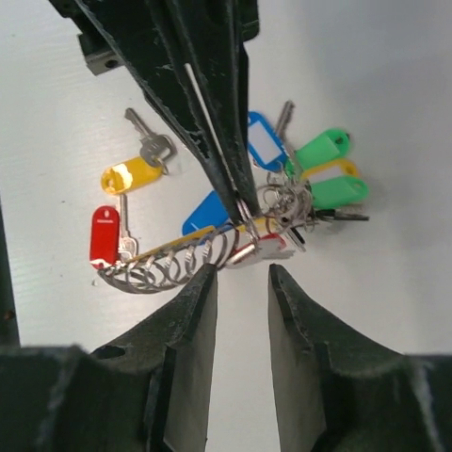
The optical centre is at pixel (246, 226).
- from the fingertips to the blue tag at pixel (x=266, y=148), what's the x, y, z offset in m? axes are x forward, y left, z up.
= (0.137, -0.016, 0.072)
